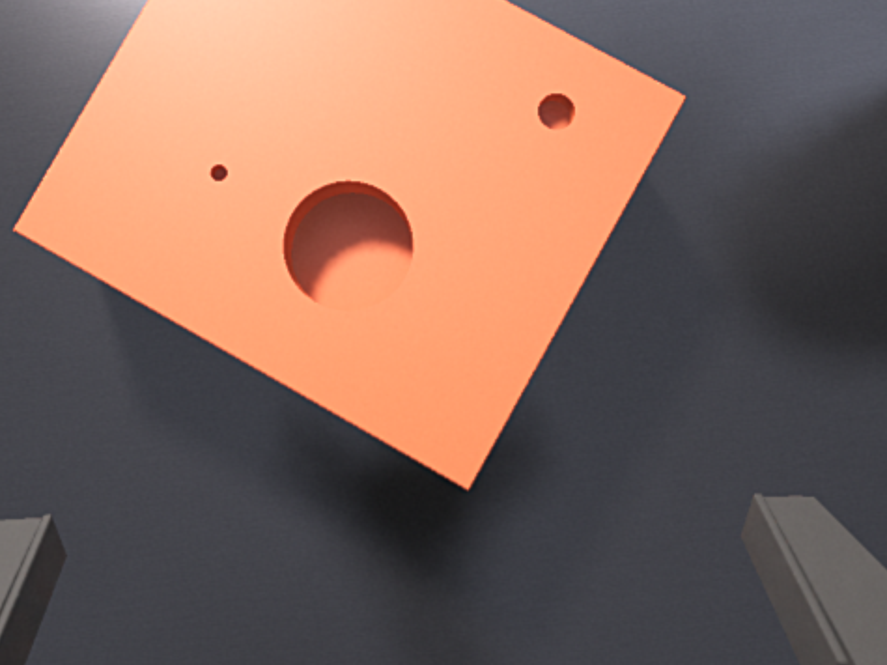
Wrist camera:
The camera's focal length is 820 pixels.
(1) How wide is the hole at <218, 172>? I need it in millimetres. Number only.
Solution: 5
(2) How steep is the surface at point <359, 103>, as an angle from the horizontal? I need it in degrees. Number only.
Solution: 0
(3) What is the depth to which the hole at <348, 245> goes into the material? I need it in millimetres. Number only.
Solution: 17
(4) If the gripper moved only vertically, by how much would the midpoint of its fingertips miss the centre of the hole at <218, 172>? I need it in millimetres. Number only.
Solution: 97
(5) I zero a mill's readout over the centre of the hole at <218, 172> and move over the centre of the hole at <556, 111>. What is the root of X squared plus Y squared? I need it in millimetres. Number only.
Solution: 100
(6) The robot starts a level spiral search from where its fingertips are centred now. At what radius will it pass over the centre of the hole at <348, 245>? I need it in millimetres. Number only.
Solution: 61
